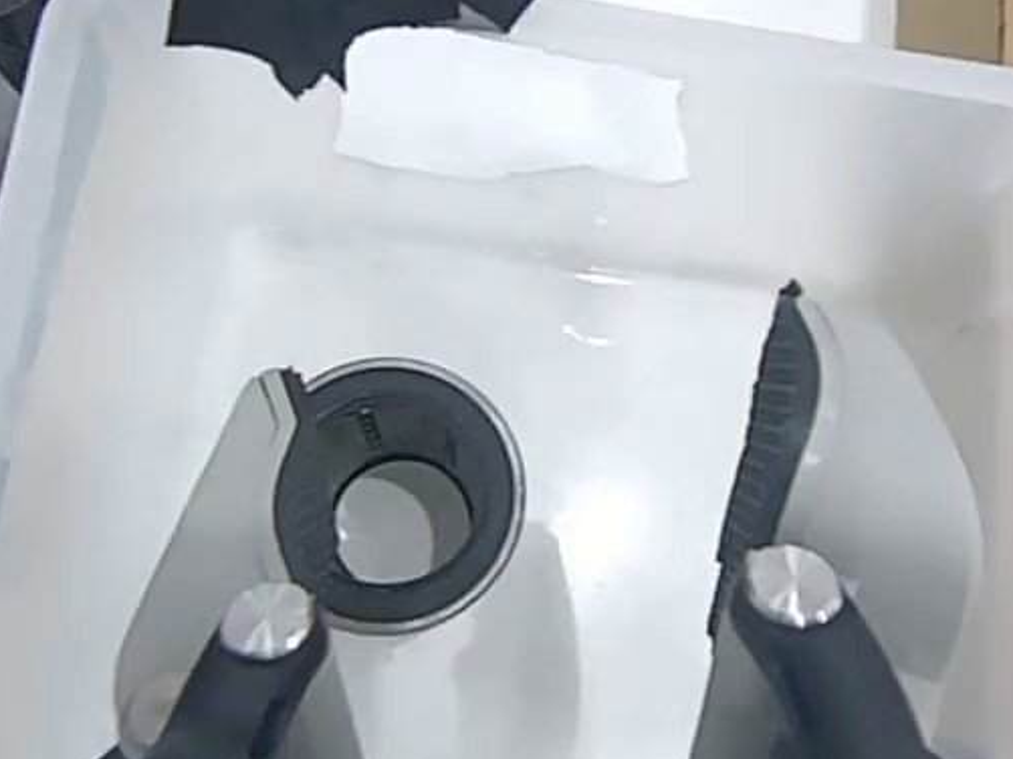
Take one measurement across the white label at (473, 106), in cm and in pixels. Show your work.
Real size ≈ 7.1 cm
Edges: (345, 91), (684, 131)
Size in the image = √((684 - 345)² + (131 - 91)²) = 341 px
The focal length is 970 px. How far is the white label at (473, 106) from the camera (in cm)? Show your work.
Distance = focal length × real size / size in the image = 970 × 7.1 / 341 = 20.2 cm
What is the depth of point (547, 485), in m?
0.253
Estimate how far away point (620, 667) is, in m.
0.245
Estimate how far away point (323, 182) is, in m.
0.242
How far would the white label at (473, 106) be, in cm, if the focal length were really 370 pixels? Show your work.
Distance = focal length × real size / size in the image = 370 × 7.1 / 341 = 7.7 cm
